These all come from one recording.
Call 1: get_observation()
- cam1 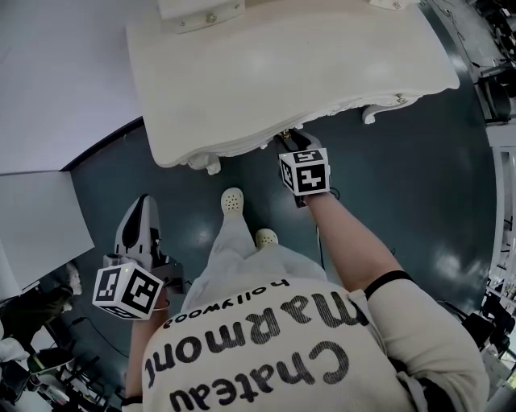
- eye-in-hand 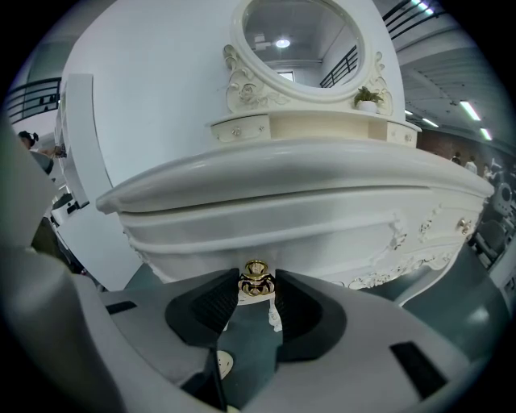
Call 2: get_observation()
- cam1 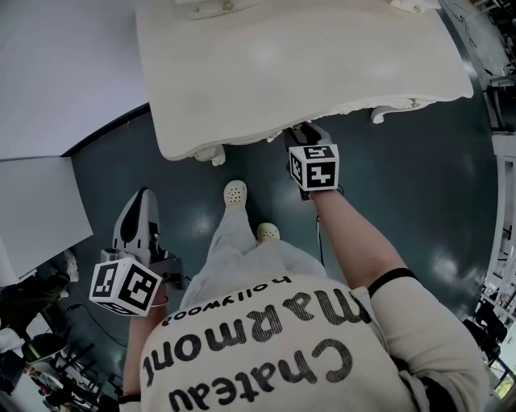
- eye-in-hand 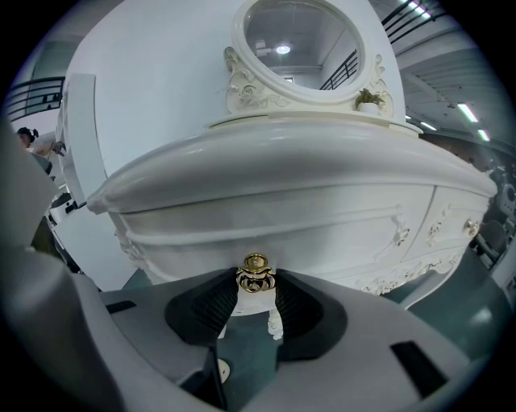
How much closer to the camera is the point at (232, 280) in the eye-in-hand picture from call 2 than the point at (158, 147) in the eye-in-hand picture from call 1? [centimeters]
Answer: 38.0 cm
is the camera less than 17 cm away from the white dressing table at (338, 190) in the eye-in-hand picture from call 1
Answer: Yep
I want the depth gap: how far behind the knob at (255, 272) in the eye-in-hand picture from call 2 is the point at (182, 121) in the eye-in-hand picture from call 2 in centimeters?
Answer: 31.3 cm
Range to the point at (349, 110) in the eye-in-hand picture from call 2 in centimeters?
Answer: 30.5 cm
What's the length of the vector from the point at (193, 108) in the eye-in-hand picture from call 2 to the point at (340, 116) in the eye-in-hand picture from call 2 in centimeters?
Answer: 54.5 cm
